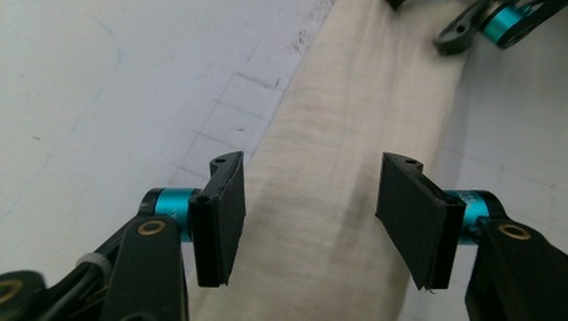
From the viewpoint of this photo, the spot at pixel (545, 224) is 13.2 cm away.
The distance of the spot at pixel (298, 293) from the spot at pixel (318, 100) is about 8.3 cm.
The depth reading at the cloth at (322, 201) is 11.1 cm.
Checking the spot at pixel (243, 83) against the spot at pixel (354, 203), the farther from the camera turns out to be the spot at pixel (243, 83).
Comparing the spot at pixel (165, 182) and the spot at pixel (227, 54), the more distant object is the spot at pixel (227, 54).
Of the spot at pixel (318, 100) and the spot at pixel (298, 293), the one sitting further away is the spot at pixel (318, 100).
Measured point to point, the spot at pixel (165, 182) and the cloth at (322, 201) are 7.4 cm apart.
